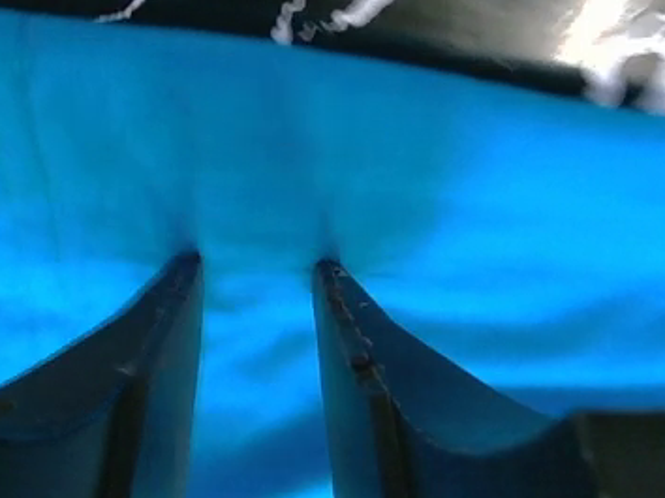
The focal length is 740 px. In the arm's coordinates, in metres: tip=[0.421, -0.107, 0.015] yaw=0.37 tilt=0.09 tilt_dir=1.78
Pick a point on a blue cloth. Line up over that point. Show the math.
Blue cloth: at (592, 256)
Where the gripper would land: (258, 274)
Error right in the image ≈ 0.063 m
Error up in the image ≈ 0.013 m
Image right, in the arm's axes = (cos(yaw), sin(yaw)) = (cos(0.37), sin(0.37)) = (0.932, 0.362)
Image up, in the arm's axes = (-sin(yaw), cos(yaw)) = (-0.362, 0.932)
Move = error right · image right + error up · image up = 0.063 · (0.932, 0.362) + 0.013 · (-0.362, 0.932) = (0.054, 0.035) m
Target = tip + move = (0.421, -0.107) + (0.054, 0.035) = (0.475, -0.072) m
Distance to move = √(0.054² + 0.035²) = 0.064 m
Already lined up (within 0.02 m)? 0.064 ≥ 0.02, so no
